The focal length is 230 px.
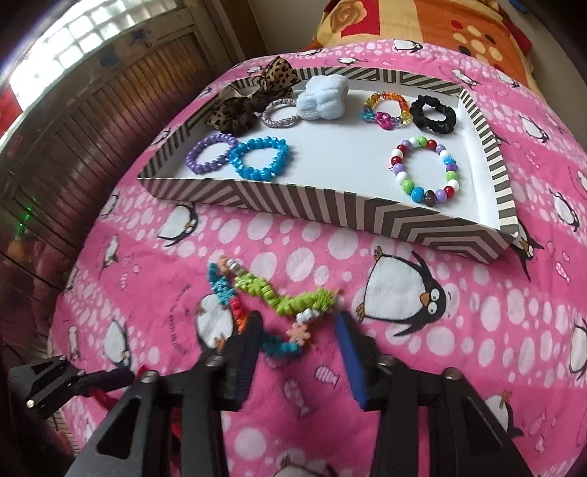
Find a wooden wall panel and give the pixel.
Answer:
(73, 122)

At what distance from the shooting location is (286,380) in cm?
11.2

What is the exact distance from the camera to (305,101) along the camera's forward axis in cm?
18.7

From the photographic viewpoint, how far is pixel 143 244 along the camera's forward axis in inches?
7.59

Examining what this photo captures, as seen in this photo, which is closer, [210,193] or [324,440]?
[324,440]

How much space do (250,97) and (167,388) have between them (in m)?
0.32

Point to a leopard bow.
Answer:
[249,99]

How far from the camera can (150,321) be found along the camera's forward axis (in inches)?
5.88

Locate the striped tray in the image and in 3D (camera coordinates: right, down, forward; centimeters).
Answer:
[330,212], at (2.1, -2.9, 13.2)

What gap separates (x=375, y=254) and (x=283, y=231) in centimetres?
6.4

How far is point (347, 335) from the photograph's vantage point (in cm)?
9.7

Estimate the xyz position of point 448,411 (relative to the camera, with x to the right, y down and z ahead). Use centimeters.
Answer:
(5.0, 4.9, 4.8)

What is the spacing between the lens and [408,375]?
0.218 feet

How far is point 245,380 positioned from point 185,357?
79mm

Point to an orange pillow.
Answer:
(422, 25)

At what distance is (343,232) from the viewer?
0.14m

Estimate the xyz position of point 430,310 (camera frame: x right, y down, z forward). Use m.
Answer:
(0.076, 0.028, 0.109)

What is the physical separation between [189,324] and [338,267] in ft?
0.35

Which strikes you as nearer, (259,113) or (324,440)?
(324,440)

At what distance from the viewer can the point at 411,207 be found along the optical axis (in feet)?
0.32
